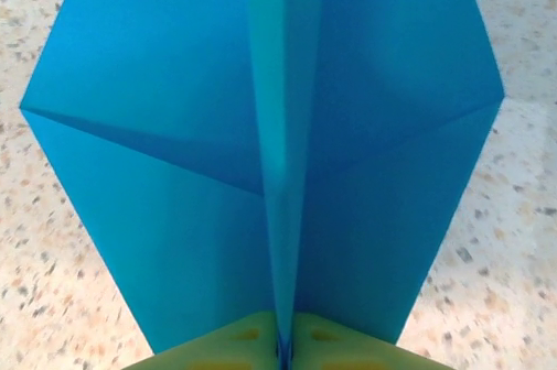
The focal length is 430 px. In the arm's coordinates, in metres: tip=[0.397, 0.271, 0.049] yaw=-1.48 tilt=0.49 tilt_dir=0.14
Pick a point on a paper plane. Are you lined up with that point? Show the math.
Paper plane: at (266, 127)
Spot straight below the gripper: (287, 293)
Offset right in the image ≈ -0.002 m
Offset up in the image ≈ 0.041 m
Image right, in the arm's axes = (cos(yaw), sin(yaw)) = (cos(-1.48), sin(-1.48)) = (0.091, -0.996)
Image up, in the arm's axes = (-sin(yaw), cos(yaw)) = (0.996, 0.091)
Move = offset right · image right + offset up · image up = -0.002 · (0.091, -0.996) + 0.041 · (0.996, 0.091) = (0.041, 0.006) m
Goal = tip + move = (0.397, 0.271) + (0.041, 0.006) = (0.438, 0.277) m
Distance to move = √(0.041² + 0.006²) = 0.041 m
Lined up (within 0.02 m)? 0.041 ≥ 0.02, so no
